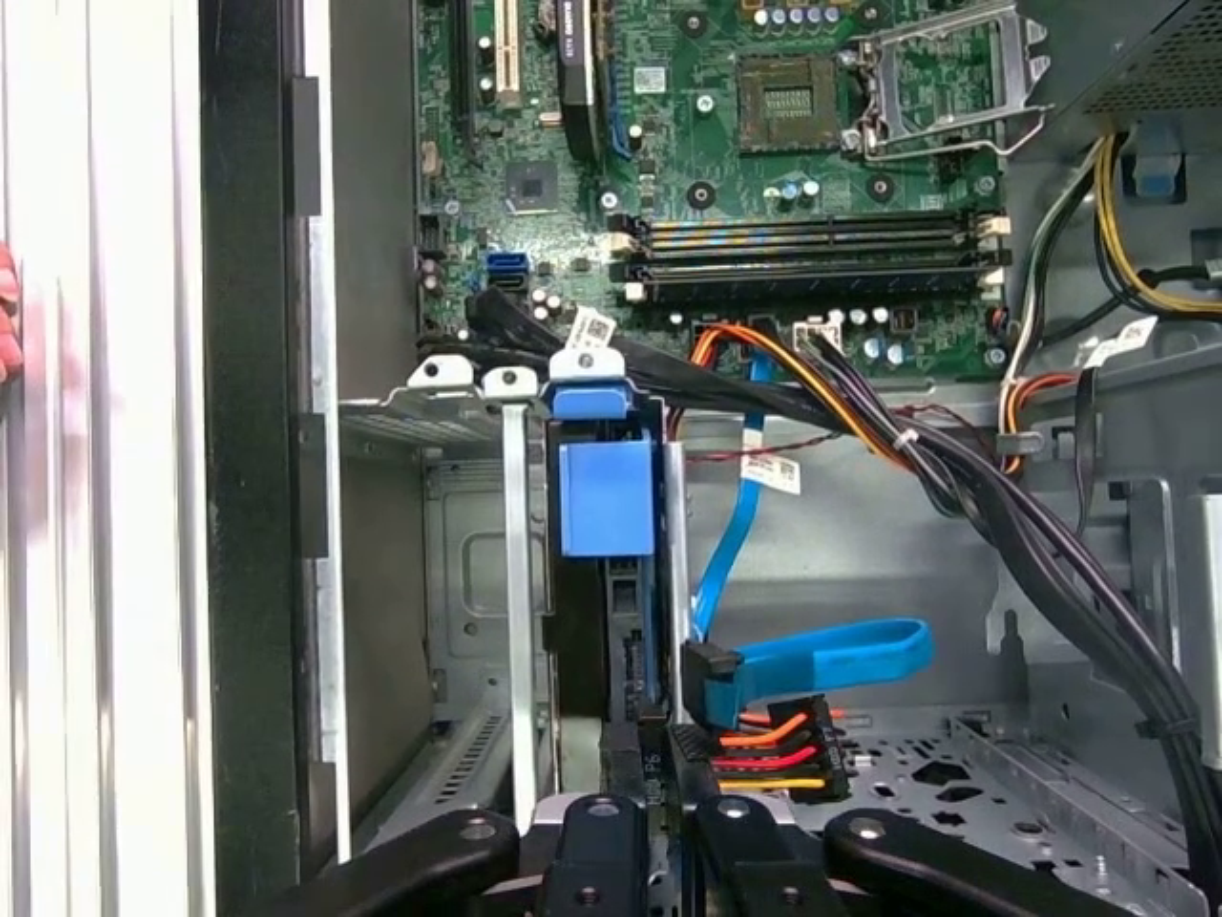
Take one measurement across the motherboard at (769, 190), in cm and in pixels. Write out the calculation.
Actual span ≈ 24.6 cm
Edge pixels: (421, 190), (1001, 190)
Apparent span = 1001 - 421 = 580 px
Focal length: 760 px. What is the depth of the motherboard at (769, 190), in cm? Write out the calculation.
Distance = focal length × actual span / apparent span = 760 × 24.6 / 580 = 32.2 cm
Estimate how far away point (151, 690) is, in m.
0.340
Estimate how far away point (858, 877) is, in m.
0.098
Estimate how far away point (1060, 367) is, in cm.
32.2
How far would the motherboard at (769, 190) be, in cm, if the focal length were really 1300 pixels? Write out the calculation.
Distance = focal length × actual span / apparent span = 1300 × 24.6 / 580 = 55.1 cm
